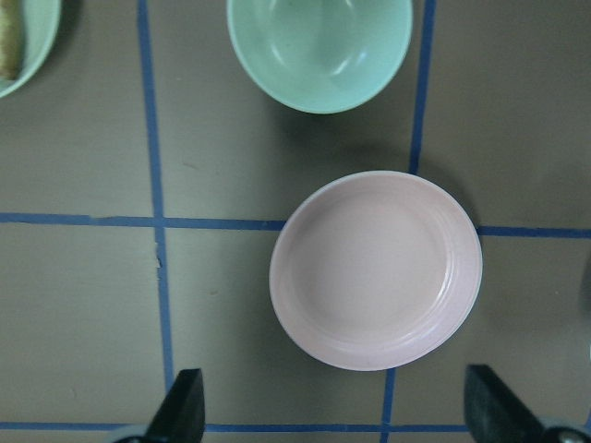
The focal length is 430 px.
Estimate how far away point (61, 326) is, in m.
0.466
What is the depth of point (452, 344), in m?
0.489
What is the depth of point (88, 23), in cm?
38.5
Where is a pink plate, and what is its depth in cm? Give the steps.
Position in the image: (376, 272)
Edges: (279, 318), (470, 222)
Apparent span = sqrt((470 - 279)**2 + (318 - 222)**2) = 214 px
Physical span ~ 21.9 cm
Depth = focal length * physical span / apparent span = 430 * 21.9 / 214 = 44.0 cm
